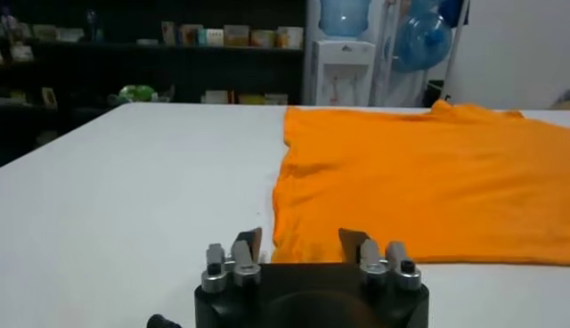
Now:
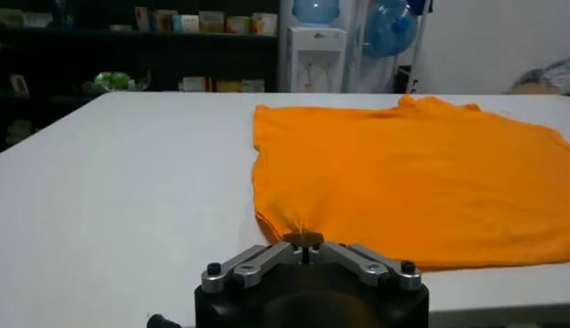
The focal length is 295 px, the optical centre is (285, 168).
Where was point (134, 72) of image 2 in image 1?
[159, 86]
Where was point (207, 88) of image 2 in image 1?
[229, 101]
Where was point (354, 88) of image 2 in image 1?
[381, 103]
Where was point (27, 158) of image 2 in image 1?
[25, 173]
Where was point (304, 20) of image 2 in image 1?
[330, 33]
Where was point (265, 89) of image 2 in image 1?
[289, 103]
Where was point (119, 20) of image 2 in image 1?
[146, 35]
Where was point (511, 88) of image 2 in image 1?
[553, 105]
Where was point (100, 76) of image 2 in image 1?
[125, 89]
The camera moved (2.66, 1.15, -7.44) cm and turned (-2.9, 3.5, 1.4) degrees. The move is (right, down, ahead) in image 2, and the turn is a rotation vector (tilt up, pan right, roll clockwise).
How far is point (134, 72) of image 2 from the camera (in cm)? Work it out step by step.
In image 1: (159, 86)
Lens distortion: small
Without the rotation = (159, 86) rotated by (2.9, -3.5, -1.4) degrees = (133, 70)
Disparity in y = 70 − 72 = -2 px, too small to triangulate
Depth by eye ≈ 188.1 cm
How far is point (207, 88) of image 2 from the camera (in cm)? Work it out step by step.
In image 1: (229, 101)
Lens distortion: small
Without the rotation = (229, 101) rotated by (2.9, -3.5, -1.4) degrees = (207, 86)
Disparity in y = 86 − 88 = -2 px, too small to triangulate
Depth by eye ≈ 186.2 cm
